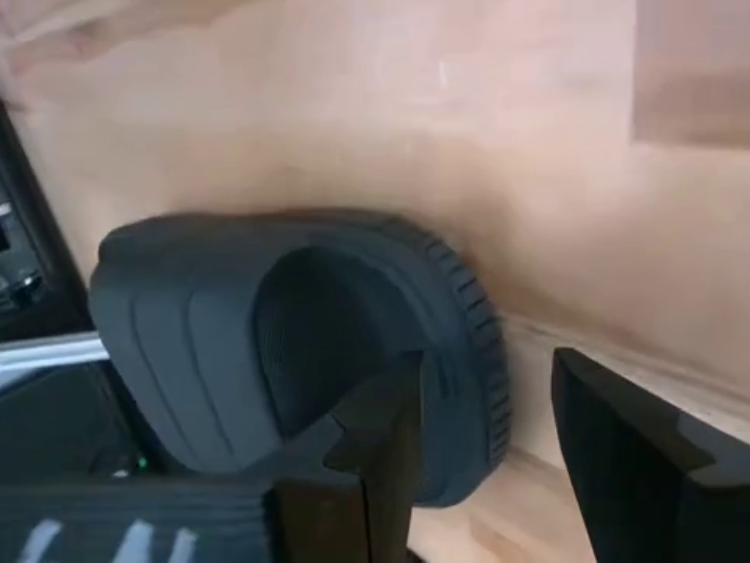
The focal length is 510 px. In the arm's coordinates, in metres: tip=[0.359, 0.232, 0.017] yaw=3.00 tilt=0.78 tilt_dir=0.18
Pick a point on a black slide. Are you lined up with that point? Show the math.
Black slide: pixel (257, 307)
Going straight down, the gripper lands at: (553, 323)
Error right in the image ≈ -0.056 m
Error up in the image ≈ 0.001 m
Image right, in the arm's axes = (cos(yaw), sin(yaw)) = (cos(3.00), sin(3.00)) = (-0.990, 0.141)
Image up, in the arm's axes = (-sin(yaw), cos(yaw)) = (-0.141, -0.990)
Move = error right · image right + error up · image up = -0.056 · (-0.990, 0.141) + 0.001 · (-0.141, -0.990) = (0.055, -0.009) m
Goal = tip + move = (0.359, 0.232) + (0.055, -0.009) = (0.414, 0.223) m
Distance to move = √(0.055² + (-0.009)²) = 0.056 m
Lined up (within 0.02 m)? 0.056 ≥ 0.02, so no
